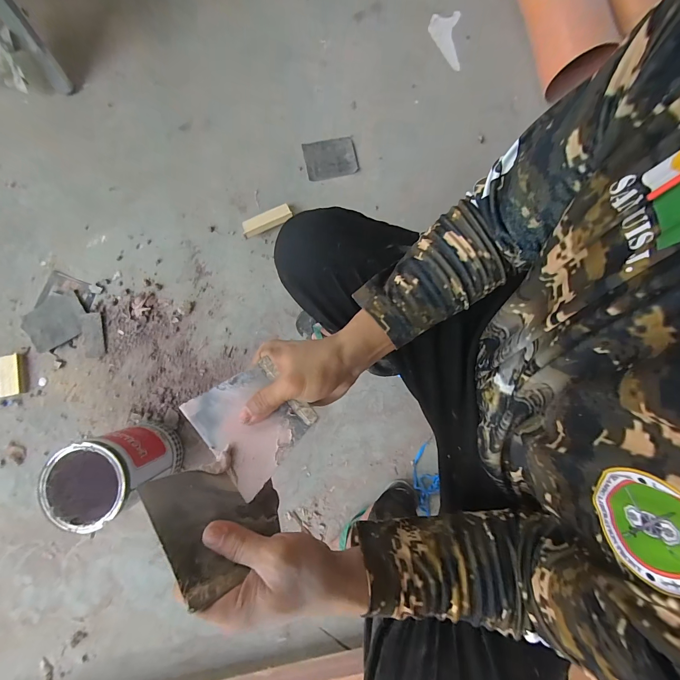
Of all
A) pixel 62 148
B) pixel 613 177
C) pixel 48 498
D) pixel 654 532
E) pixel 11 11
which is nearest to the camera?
pixel 654 532

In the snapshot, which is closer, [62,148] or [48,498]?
[48,498]

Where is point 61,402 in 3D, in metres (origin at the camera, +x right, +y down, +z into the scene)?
(-0.686, 0.155, 0.768)

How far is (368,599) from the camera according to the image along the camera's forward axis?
0.867 ft

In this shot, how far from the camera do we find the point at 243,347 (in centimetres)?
80.9

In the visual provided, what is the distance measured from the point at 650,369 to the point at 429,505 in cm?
70.2

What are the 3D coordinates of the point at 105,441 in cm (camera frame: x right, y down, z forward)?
(-44.7, 19.3, 59.4)

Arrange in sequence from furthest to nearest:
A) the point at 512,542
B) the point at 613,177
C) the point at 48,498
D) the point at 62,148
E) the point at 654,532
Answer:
the point at 62,148
the point at 48,498
the point at 512,542
the point at 613,177
the point at 654,532

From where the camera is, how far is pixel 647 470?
0.172 m

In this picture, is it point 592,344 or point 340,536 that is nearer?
point 592,344

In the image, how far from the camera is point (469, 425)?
41.1 centimetres

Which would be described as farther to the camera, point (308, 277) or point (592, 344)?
point (308, 277)

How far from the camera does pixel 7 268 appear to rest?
805 mm

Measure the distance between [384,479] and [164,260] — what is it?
2.622ft

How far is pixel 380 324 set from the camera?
0.328 metres

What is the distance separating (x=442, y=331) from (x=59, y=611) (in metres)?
1.061

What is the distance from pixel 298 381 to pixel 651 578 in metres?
0.256

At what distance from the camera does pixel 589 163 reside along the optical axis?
0.212 metres

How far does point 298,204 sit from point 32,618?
118.0 centimetres

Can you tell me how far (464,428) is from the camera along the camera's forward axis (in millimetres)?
411

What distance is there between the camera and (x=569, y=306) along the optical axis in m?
0.231

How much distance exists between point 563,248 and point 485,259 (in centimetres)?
10.8

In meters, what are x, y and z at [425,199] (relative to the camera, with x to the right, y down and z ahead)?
(0.246, -0.406, 0.902)
